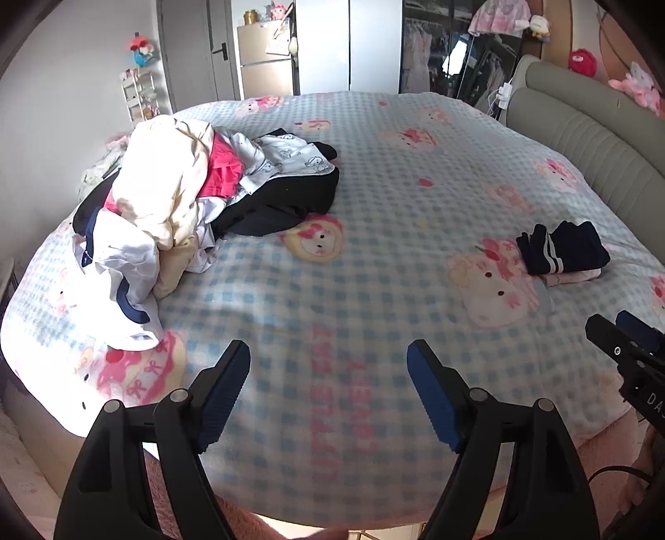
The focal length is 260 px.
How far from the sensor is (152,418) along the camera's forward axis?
60 millimetres

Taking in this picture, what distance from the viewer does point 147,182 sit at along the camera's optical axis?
31.4 cm

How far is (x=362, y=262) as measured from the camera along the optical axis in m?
0.38

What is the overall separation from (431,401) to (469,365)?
0.24 metres

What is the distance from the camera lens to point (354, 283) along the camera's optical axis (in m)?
0.35

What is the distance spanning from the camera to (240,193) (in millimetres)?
436

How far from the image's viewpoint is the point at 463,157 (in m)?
0.66

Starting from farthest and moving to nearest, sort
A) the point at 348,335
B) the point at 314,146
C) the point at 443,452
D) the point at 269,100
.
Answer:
the point at 269,100
the point at 314,146
the point at 348,335
the point at 443,452

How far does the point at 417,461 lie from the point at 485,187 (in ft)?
2.08

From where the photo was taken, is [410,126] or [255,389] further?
[410,126]

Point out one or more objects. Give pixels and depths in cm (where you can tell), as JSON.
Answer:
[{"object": "blue checked cartoon-cat blanket", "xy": [374, 175], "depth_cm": 56.3}, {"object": "grey padded headboard", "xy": [590, 141]}]

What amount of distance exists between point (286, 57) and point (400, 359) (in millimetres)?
2189

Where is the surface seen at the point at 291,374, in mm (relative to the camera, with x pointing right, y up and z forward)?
(-36, -109, 265)

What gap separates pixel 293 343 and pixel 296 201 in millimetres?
251

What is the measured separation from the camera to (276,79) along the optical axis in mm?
1623

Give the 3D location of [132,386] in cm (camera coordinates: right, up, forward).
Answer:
(-22.7, -13.2, 22.0)

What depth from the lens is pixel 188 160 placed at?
0.35 metres

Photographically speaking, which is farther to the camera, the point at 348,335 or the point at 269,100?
the point at 269,100
